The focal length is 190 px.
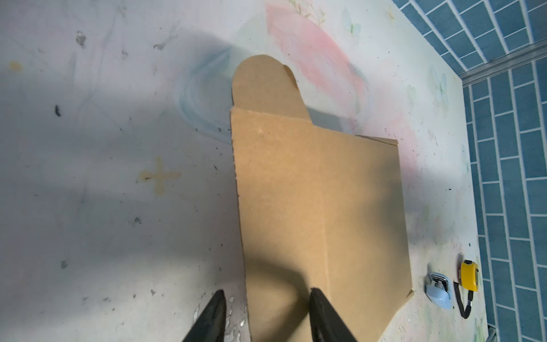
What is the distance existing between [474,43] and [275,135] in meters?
0.762

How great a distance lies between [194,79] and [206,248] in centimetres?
12.0

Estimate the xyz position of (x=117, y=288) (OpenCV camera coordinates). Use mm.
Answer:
(-88, 56, 113)

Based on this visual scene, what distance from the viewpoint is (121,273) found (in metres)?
0.115

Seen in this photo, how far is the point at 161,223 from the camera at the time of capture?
5.03 inches

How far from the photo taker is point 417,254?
332 mm

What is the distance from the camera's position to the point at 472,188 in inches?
22.24

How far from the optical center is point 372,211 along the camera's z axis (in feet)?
0.587

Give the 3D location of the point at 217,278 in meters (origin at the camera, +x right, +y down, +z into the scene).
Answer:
(-0.036, 0.065, 0.145)

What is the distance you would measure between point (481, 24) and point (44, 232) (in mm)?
814

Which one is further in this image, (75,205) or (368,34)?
(368,34)

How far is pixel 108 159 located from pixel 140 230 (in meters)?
0.044

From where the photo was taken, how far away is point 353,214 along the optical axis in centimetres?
15.6

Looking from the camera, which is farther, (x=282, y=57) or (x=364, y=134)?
(x=364, y=134)

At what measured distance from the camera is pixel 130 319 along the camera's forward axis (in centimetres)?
11.5

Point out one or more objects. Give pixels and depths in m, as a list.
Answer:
- yellow tape measure (469,275): 0.417 m

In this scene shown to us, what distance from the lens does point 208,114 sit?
15.1cm
